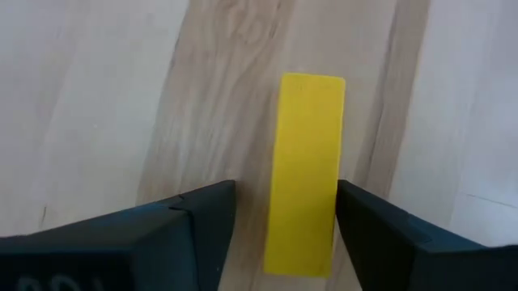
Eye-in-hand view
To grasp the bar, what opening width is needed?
around 2.3 centimetres

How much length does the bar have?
around 7.1 centimetres

